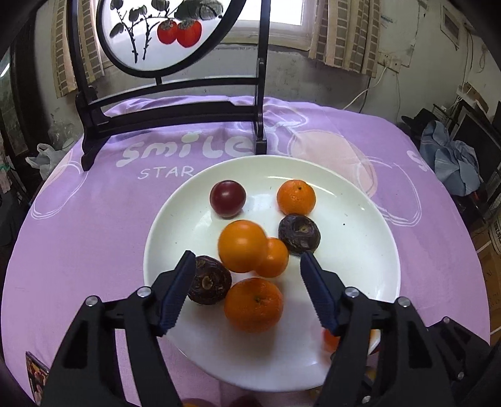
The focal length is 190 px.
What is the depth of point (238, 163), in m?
0.240
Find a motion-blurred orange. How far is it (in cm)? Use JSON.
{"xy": [243, 246], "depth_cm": 12.8}
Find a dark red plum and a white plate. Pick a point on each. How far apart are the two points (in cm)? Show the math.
Dark red plum: pixel (228, 198), depth ≈ 19.6 cm
White plate: pixel (360, 260), depth ≈ 18.4 cm
Offset across the image ≈ 16.3 cm
Depth offset = 19.6 - 18.4 = 1.2 cm
Straight-line distance = √(offset across the image² + depth offset²) = √(16.3² + 1.2²) = 16.3 cm
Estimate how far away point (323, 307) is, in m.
0.076
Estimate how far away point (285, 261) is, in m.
0.163
